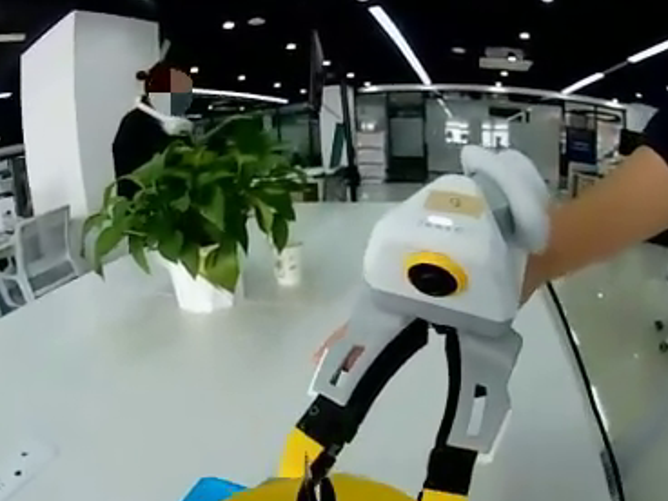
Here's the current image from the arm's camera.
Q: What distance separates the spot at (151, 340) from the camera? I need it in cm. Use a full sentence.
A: The image puts the spot at (151, 340) at a depth of 57.3 centimeters.
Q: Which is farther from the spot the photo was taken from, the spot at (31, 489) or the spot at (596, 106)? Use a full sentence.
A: Of the two, the spot at (31, 489) and the spot at (596, 106), the farther is the spot at (596, 106).
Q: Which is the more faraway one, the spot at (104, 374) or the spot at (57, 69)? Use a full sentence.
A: Between the spot at (104, 374) and the spot at (57, 69), the object deeper in the scene is the spot at (57, 69).
